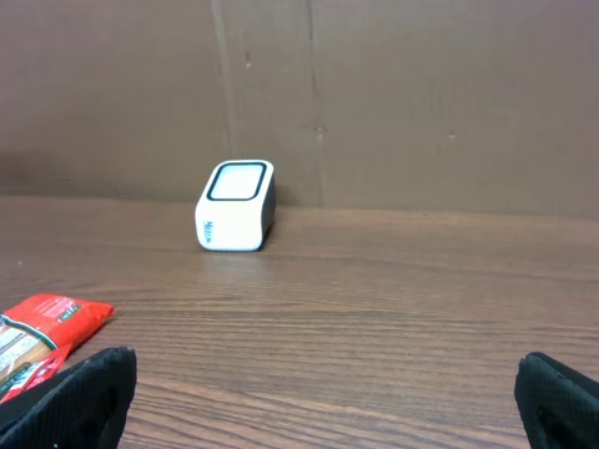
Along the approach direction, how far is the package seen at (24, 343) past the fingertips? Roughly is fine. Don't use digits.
Nineteen centimetres.
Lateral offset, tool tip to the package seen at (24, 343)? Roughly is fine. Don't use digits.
Left twenty-six centimetres.
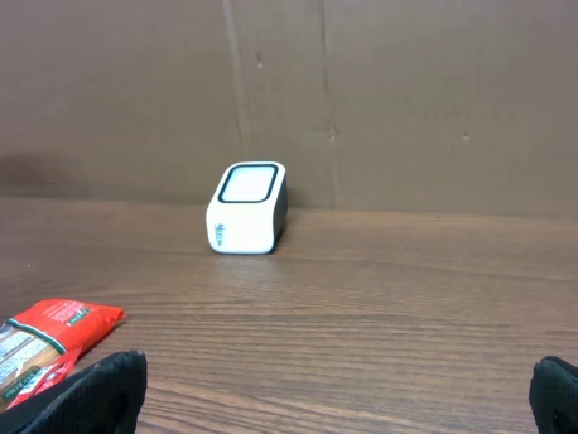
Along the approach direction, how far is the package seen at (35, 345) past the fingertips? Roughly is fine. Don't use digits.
Twenty centimetres.
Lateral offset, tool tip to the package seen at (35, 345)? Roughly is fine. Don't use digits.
Left twenty-six centimetres.
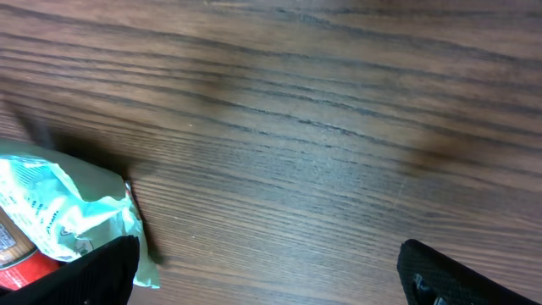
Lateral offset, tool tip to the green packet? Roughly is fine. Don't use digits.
Left nine centimetres.
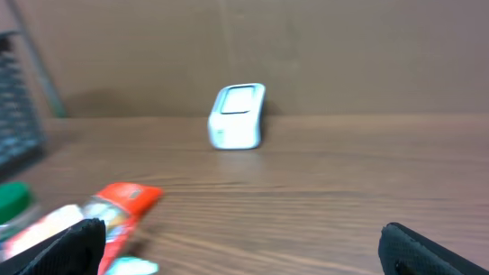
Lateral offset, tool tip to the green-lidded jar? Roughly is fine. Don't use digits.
Left twenty-nine centimetres.
